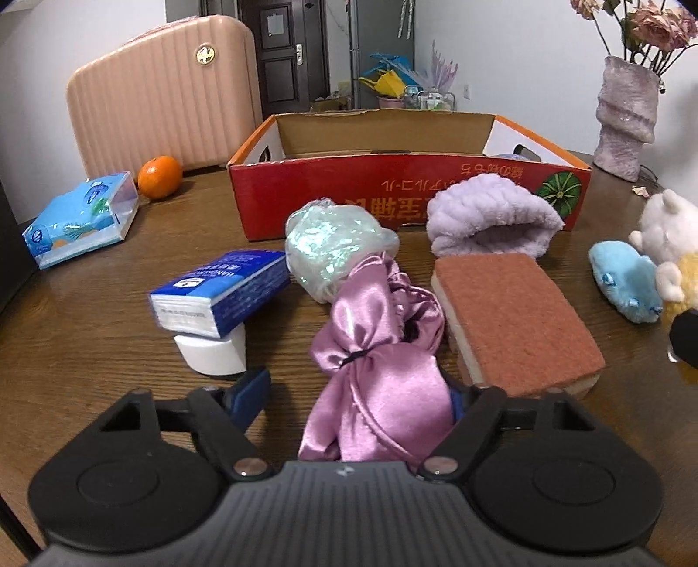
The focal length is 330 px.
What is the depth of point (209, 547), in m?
0.035
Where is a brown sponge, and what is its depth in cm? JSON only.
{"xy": [511, 319], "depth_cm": 14.8}
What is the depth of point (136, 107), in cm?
33.6
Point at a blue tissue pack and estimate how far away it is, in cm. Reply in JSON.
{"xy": [223, 292], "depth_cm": 15.0}
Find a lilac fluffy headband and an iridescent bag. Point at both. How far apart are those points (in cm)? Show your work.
Lilac fluffy headband: pixel (489, 218), depth ≈ 19.3 cm
Iridescent bag: pixel (332, 249), depth ≈ 17.6 cm
Difference across the image ≈ 10.2 cm
Depth difference = 19.3 - 17.6 = 1.7 cm
Total distance = sqrt(difference across the image^2 + depth difference^2) = sqrt(10.2^2 + 1.7^2) = 10.3 cm
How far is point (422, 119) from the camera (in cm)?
40.2
